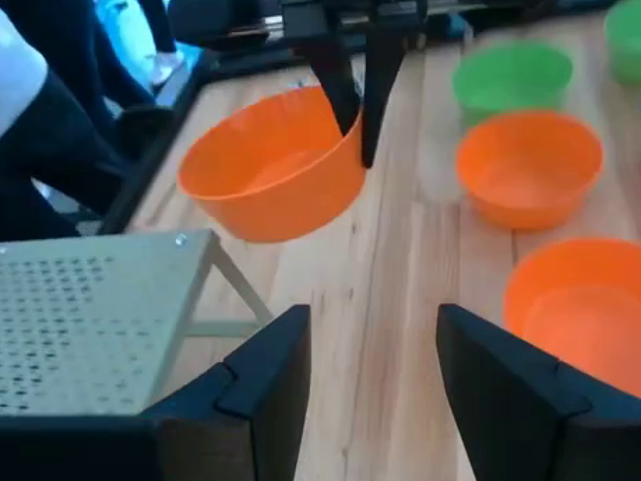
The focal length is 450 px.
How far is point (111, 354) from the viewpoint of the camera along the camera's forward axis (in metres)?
0.267

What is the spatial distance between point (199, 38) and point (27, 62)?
748 mm

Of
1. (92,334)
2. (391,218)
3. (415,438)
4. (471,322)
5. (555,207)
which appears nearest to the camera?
(471,322)

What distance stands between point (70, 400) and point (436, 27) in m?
0.594

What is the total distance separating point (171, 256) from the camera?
0.998ft

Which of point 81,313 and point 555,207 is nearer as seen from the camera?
point 81,313

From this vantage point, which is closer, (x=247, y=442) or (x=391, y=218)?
(x=247, y=442)

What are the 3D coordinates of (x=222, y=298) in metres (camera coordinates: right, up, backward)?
(-0.096, -0.057, -0.450)

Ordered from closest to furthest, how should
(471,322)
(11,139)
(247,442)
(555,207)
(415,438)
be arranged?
(247,442), (471,322), (415,438), (555,207), (11,139)

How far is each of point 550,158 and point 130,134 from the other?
57.8cm

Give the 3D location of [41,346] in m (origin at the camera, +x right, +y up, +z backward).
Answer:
(-0.177, -0.067, -0.290)

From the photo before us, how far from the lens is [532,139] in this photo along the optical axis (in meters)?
0.413

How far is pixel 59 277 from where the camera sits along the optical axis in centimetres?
32.8

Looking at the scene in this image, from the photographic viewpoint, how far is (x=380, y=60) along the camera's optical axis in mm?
228

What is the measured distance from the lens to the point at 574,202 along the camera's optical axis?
0.350m

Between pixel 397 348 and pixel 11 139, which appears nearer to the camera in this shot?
pixel 397 348

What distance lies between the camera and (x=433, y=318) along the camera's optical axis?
1.196 feet

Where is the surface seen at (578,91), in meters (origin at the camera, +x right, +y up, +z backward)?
(0.276, 0.159, -0.474)

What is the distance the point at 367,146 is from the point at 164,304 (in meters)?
0.155

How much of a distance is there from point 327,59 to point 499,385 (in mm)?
198

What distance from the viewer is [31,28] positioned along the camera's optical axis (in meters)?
1.382

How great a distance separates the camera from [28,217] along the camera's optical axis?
863 millimetres

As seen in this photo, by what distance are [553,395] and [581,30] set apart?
0.619 meters
